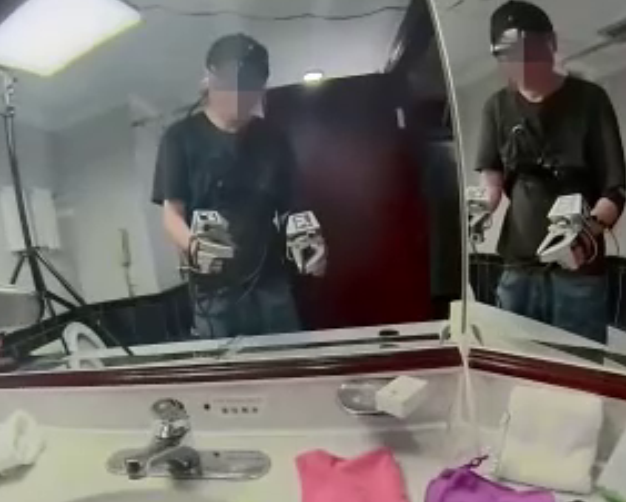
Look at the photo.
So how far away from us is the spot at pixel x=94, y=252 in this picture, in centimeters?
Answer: 184.7 centimeters
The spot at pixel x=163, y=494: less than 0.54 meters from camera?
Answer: Yes
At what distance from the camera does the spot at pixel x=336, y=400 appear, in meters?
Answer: 0.491 meters
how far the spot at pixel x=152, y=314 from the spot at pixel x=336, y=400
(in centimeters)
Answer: 178.3 centimeters
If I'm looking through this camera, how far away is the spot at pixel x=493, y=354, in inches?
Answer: 18.2 inches
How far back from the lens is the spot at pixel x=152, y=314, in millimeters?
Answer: 1925 millimeters
